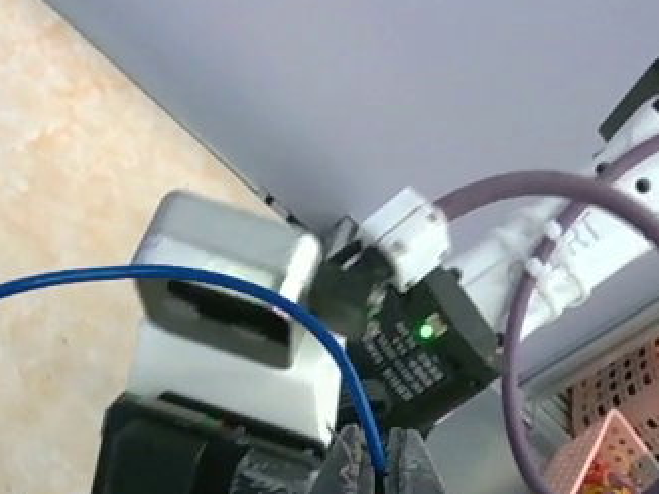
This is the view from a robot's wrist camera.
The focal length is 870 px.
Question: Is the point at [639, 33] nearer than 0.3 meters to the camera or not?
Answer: No.

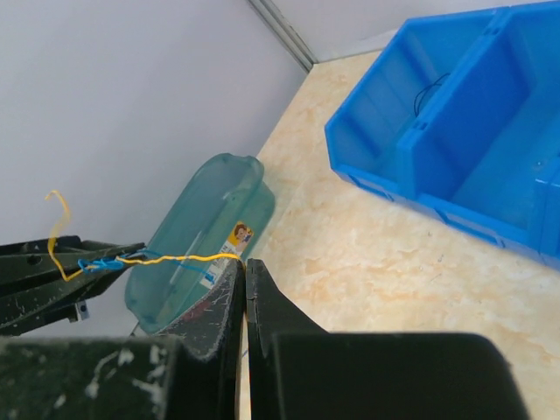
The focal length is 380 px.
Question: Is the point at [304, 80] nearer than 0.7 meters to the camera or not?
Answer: No.

